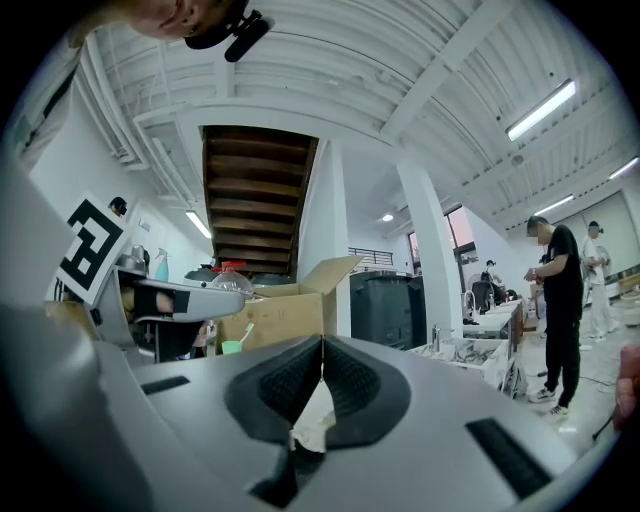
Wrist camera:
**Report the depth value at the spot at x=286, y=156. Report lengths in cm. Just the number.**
151.3

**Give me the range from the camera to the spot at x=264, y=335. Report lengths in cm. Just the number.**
53.6

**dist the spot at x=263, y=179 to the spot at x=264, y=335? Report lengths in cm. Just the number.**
179.4

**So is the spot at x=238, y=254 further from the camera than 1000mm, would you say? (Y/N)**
Y

